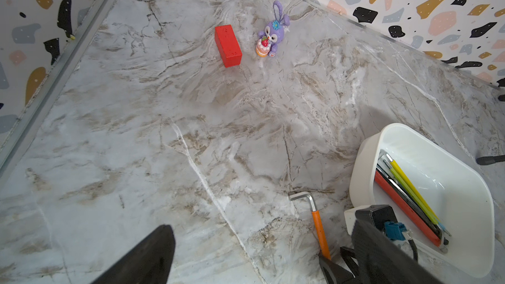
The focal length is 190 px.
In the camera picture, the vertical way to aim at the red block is up.
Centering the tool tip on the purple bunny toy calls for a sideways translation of 1.3 cm to the right.
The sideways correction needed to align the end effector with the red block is 6.4 cm to the left.
